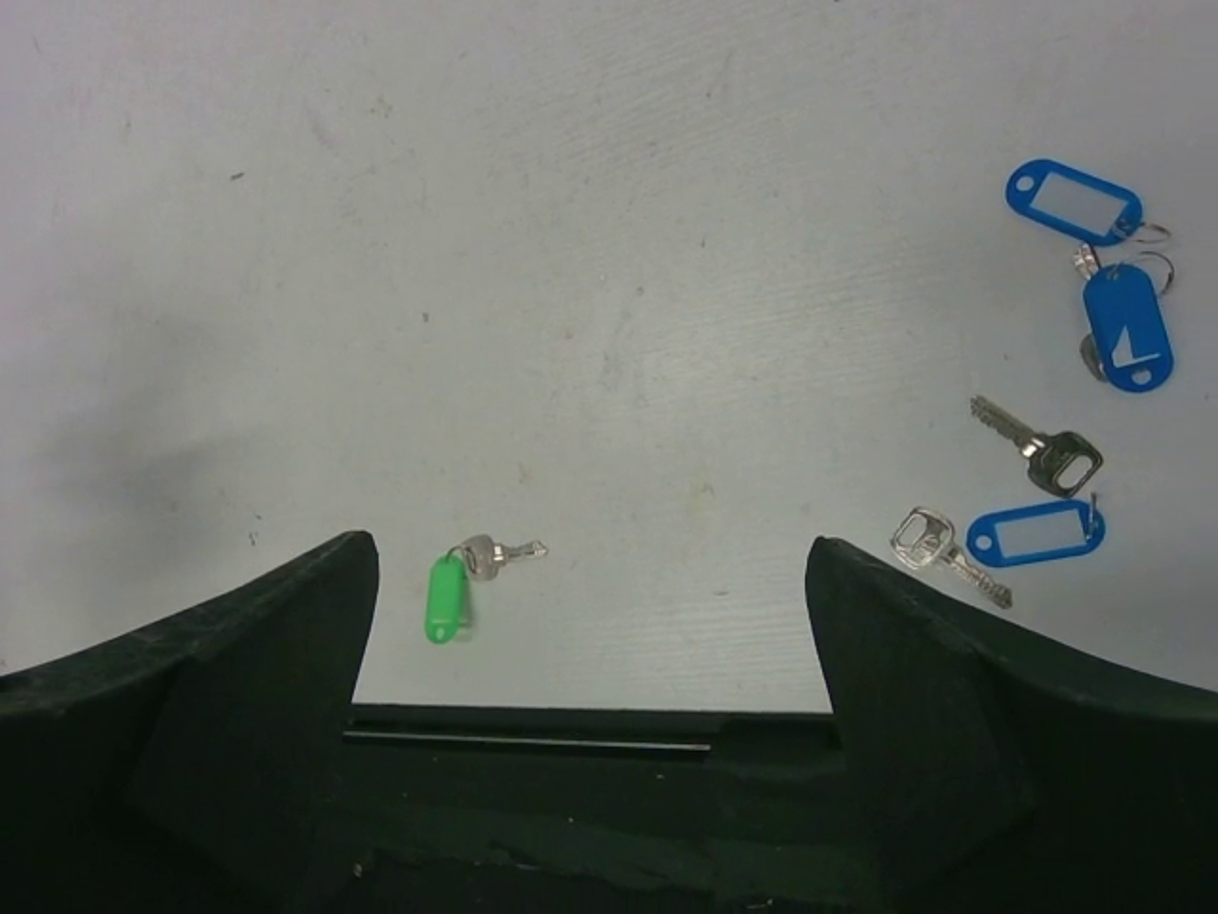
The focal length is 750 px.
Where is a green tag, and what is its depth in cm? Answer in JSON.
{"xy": [450, 581], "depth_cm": 41.4}
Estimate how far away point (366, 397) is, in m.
0.443
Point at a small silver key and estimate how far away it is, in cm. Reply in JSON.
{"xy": [923, 541], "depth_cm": 31.4}
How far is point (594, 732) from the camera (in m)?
0.389
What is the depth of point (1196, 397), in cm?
27.2
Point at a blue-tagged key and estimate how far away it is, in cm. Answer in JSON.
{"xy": [1118, 296], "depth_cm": 27.7}
